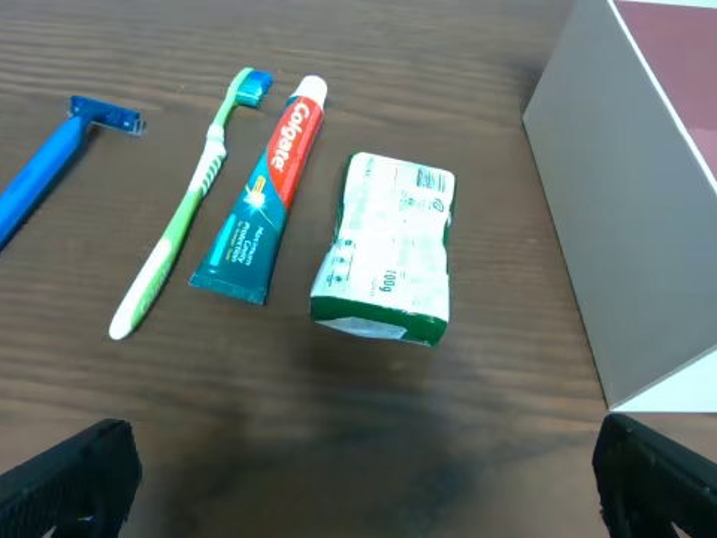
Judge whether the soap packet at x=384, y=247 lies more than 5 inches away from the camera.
Yes
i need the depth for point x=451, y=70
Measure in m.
Its depth is about 0.33 meters.
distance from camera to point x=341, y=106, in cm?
I'd say 30 centimeters.
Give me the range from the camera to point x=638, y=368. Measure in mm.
About 187 millimeters.
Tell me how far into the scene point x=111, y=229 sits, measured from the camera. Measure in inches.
Maybe 9 inches.
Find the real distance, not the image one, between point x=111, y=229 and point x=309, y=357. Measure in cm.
Somewhere around 12 centimeters.
